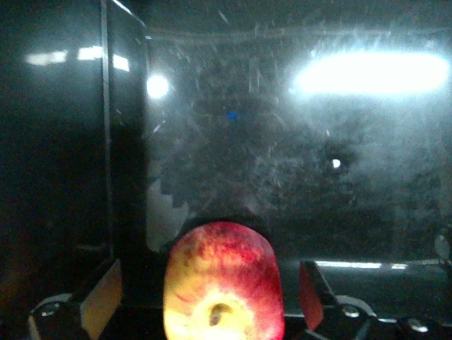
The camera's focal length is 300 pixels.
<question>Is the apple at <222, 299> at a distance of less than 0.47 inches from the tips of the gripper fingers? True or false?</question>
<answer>false</answer>
